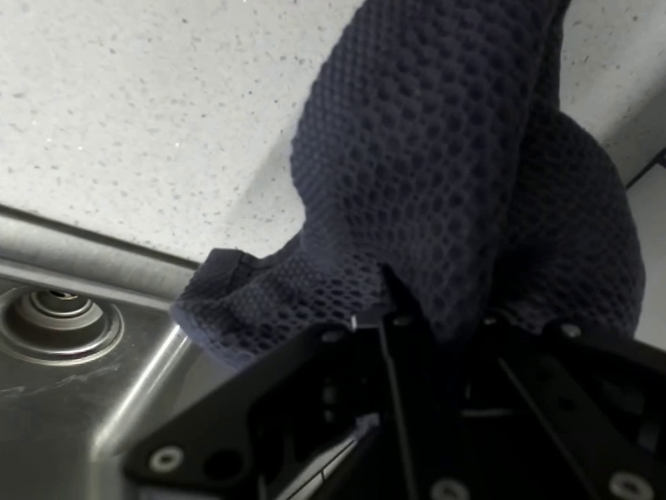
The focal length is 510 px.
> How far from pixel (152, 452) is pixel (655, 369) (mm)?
97
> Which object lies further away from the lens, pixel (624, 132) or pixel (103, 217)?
pixel (624, 132)
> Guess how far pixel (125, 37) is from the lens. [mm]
207
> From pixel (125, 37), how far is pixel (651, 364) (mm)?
213
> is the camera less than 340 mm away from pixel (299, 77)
yes
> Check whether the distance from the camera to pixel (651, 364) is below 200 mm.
yes
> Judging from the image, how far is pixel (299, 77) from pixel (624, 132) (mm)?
208
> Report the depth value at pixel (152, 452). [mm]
84
